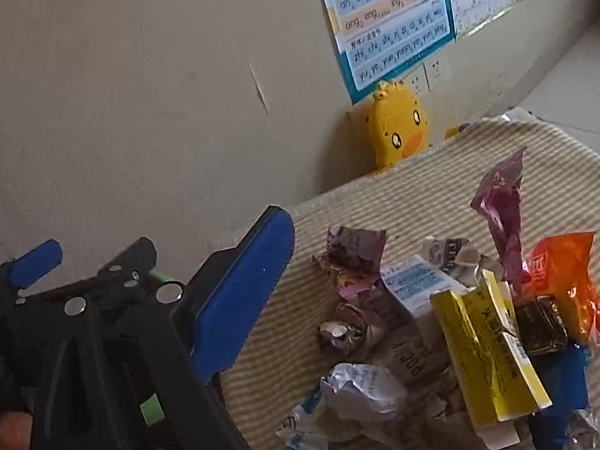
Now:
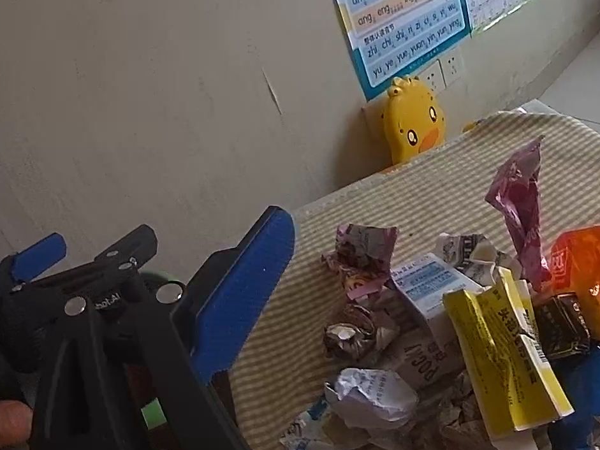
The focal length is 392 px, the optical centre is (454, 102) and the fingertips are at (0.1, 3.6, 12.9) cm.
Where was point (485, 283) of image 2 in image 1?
[469, 285]
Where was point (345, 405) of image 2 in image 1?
[339, 397]
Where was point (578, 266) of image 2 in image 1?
[557, 270]
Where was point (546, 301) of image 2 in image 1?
[526, 302]
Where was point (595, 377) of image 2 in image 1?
[572, 373]
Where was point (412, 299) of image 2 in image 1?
[401, 298]
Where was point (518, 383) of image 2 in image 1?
[501, 378]
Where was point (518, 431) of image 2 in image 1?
[501, 422]
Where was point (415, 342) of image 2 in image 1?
[403, 339]
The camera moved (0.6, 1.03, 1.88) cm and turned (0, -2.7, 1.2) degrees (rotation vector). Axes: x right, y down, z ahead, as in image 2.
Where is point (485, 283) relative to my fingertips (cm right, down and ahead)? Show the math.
Match in image 1: (469, 285)
Lens distortion: too large to triangulate
Estimated depth ≈ 30.8 cm
Right of the camera ≈ 2.7 cm
Down from the camera ≈ 15.5 cm
Offset = (right, down, depth) - fingertips = (2.7, 15.5, 30.8) - (0.1, 3.6, 12.9) = (2.6, 11.9, 17.9) cm
Between the fingers? no
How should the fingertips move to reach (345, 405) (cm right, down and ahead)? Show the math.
Match in image 1: (339, 397)
Lens distortion: noticeable, but triangulation still works here
Without the rotation = (339, 397) rotated by (0, 2.7, -1.2) degrees = (365, 396)
Disparity in x = 365 - 345 = 20 px
Pixels from centre = 365 - 454 = -89 px
Depth = (focal length · move right - pixels from centre · move ahead) / disparity = (392 · 0.6 - (-89) · 1.88) / 20 = (235.2 - (-167.32)) / 20 = 402.52 / 20 = 20.1 cm
Right of the camera ≈ -7.5 cm
Down from the camera ≈ 20.7 cm
Offset = (right, down, depth) - fingertips = (-7.5, 20.7, 20.1) - (0.1, 3.6, 12.9) = (-7.6, 17.1, 7.2) cm
Between the fingers? no
